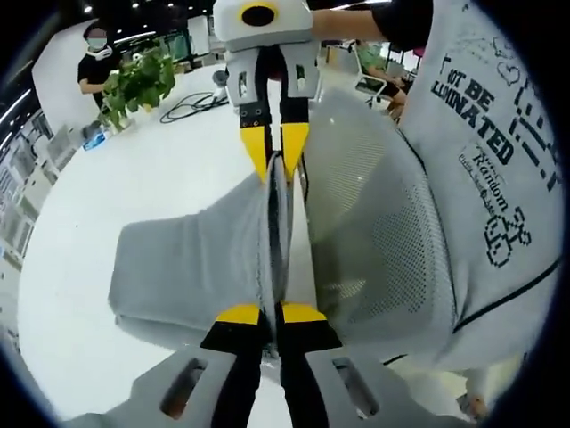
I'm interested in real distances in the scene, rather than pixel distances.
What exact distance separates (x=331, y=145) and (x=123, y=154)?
2.070ft

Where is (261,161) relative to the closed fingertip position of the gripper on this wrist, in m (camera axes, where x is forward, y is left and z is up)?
(0.021, 0.011, 0.094)

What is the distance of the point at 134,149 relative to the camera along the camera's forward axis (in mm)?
451

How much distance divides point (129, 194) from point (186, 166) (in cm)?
16.1

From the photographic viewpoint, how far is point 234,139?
43.9 cm

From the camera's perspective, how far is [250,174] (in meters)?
0.365

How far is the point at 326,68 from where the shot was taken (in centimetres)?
365.0

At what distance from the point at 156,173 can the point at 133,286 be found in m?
0.273

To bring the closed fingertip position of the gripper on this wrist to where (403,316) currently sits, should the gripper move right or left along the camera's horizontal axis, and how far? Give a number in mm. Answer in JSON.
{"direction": "right", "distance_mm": 122}

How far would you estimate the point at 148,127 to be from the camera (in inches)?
21.03

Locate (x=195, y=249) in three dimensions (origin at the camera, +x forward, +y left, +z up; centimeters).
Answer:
(26.2, 12.5, -5.0)

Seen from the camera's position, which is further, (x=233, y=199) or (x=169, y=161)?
(x=169, y=161)

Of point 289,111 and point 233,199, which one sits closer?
point 289,111

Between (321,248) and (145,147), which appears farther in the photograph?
(145,147)

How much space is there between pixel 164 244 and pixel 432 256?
35.3 cm

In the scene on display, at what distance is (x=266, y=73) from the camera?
14.9 centimetres

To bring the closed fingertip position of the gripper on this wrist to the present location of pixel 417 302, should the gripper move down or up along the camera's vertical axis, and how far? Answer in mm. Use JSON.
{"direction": "down", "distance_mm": 29}

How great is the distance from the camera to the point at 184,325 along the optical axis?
0.193m

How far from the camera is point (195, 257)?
255 millimetres

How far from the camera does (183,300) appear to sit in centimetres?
21.4

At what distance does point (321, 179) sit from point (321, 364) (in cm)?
30.7

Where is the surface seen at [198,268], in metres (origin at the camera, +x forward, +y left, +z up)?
(0.244, 0.115, -0.075)

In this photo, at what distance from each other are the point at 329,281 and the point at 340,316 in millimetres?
53

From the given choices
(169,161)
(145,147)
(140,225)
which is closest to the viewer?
(140,225)

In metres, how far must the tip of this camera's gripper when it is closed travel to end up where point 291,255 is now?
0.148

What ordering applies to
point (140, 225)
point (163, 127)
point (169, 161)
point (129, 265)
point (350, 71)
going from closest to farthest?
1. point (129, 265)
2. point (140, 225)
3. point (169, 161)
4. point (163, 127)
5. point (350, 71)

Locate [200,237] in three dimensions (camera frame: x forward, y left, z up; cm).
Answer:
(27.5, 12.1, -3.3)
